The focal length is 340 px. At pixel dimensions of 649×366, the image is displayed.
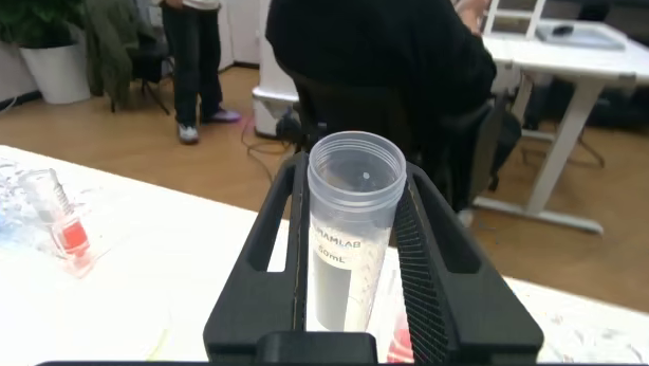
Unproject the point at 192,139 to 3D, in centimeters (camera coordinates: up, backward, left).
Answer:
(26.7, -209.4, 80.4)

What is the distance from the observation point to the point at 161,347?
0.314 meters

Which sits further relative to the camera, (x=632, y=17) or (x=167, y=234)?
(x=632, y=17)

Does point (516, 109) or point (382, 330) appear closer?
point (382, 330)

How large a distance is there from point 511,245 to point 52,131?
2739mm

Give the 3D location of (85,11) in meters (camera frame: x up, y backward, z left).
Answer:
(1.090, -2.158, 1.520)

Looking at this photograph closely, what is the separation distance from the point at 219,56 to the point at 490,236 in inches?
73.98

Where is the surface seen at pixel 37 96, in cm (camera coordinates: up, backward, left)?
(67.3, -265.6, 224.5)

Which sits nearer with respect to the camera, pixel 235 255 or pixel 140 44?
pixel 235 255

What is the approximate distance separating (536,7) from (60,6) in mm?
2774

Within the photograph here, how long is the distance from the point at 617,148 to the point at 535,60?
151.6 cm

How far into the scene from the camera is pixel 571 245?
1.450 m

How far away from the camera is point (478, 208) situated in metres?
1.643

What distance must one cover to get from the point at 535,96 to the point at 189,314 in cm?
271.7

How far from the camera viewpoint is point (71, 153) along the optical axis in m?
1.987

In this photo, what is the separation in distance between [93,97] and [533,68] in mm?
2993

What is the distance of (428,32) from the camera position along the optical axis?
671 millimetres

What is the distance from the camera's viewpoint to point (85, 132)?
2206mm

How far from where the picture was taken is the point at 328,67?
31.58 inches

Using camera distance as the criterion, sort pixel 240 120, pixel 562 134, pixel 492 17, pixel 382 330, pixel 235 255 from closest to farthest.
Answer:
pixel 382 330 < pixel 235 255 < pixel 562 134 < pixel 492 17 < pixel 240 120

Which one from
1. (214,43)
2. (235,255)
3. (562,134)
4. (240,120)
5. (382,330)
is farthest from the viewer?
(240,120)

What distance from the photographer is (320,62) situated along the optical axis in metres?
0.808

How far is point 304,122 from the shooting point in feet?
3.720
